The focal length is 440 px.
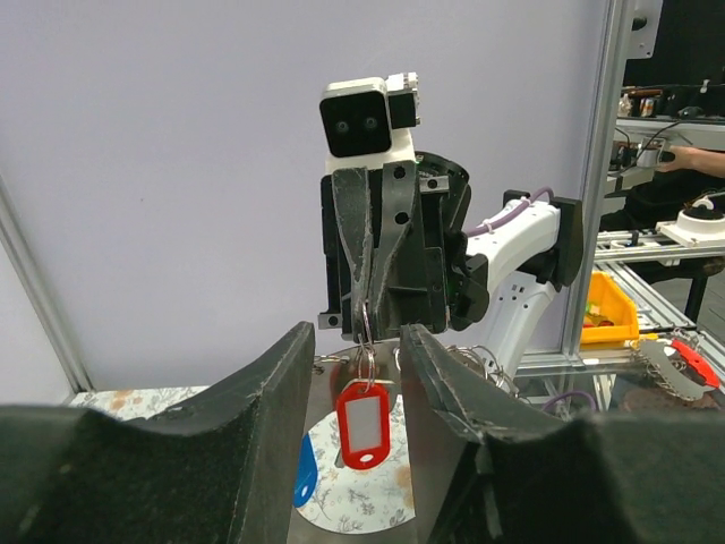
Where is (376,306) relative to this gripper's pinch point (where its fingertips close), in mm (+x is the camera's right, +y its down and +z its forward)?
(9, -7, 38)

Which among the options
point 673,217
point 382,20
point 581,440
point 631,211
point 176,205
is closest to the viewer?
point 581,440

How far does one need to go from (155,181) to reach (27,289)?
0.344 m

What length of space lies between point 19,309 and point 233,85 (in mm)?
584

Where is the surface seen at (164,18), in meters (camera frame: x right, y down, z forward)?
(-0.303, -0.393, 0.659)

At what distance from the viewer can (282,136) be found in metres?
0.733

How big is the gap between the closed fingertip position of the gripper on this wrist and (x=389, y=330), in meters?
0.053

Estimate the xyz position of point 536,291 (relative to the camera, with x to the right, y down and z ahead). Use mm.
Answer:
(219, 18, 561)

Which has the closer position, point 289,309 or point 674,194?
point 289,309

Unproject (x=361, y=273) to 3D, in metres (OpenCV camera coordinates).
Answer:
(-0.002, -0.002, 0.206)

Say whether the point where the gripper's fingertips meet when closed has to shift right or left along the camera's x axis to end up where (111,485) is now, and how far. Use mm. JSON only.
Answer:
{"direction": "left", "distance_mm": 18}

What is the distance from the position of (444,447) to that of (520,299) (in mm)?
529

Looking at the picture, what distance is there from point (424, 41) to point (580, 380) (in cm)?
65.6

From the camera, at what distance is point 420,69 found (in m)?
0.688

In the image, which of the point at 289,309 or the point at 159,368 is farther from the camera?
the point at 159,368

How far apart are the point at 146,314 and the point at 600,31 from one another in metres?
0.938

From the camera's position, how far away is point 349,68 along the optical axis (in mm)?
688

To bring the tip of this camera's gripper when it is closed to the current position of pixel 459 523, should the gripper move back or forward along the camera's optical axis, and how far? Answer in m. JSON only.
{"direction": "back", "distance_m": 0.080}

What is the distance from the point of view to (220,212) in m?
0.790

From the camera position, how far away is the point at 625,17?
62.8 cm

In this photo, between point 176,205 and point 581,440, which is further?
point 176,205

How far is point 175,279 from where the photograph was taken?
84.7cm

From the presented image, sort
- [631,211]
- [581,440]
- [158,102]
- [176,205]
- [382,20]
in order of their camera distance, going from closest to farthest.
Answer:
[581,440]
[382,20]
[158,102]
[176,205]
[631,211]

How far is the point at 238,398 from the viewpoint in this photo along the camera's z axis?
0.272 ft

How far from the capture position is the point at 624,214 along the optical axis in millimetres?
1597

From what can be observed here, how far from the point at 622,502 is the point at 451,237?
13.80 inches

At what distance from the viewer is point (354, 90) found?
0.822ft
